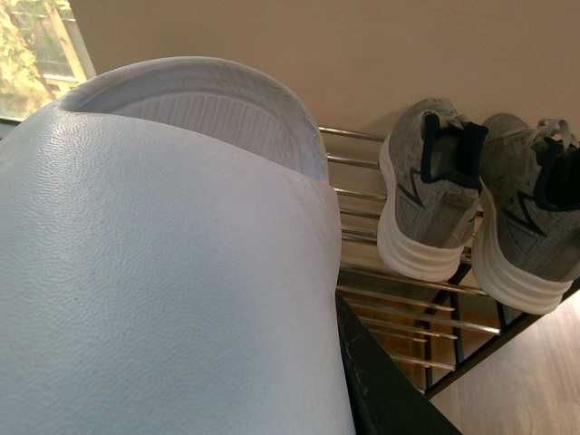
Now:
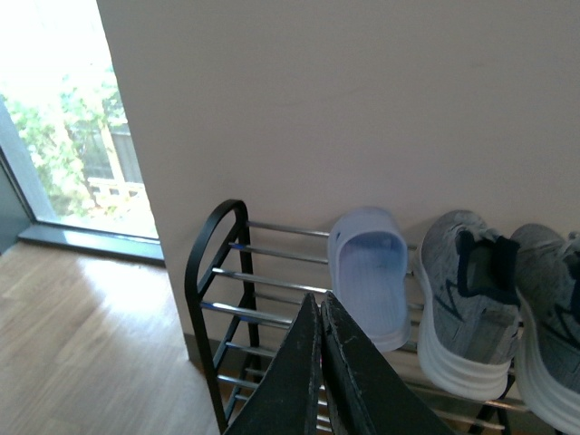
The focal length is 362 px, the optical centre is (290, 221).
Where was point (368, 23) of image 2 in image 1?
out of view
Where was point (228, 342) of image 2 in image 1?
hidden
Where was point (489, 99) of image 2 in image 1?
out of view
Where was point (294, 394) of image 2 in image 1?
on the gripper
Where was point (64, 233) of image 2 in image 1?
hidden
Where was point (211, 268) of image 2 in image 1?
hidden
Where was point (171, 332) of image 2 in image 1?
hidden
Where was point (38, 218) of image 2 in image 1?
out of view
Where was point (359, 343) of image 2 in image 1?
on the gripper
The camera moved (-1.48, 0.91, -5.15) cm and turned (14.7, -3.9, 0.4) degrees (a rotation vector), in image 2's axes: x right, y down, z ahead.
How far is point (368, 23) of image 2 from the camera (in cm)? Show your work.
Same point in image 1: out of view, so can't triangulate
Depth ~ 42.3 cm
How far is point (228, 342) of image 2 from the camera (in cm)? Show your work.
Same point in image 1: hidden, so can't triangulate
Depth ~ 59.1 cm
